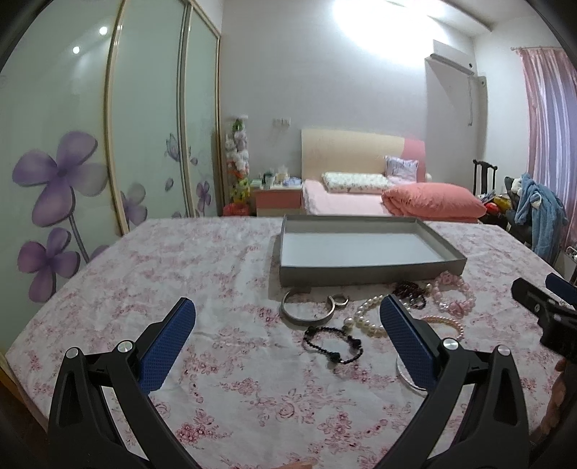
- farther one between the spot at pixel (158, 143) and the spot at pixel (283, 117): the spot at pixel (283, 117)
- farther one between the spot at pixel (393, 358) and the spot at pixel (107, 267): the spot at pixel (107, 267)
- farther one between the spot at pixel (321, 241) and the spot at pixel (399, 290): the spot at pixel (321, 241)
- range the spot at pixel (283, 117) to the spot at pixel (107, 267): 221.5 centimetres
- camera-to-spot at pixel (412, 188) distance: 130.5 centimetres
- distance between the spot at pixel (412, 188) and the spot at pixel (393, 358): 140.2 centimetres
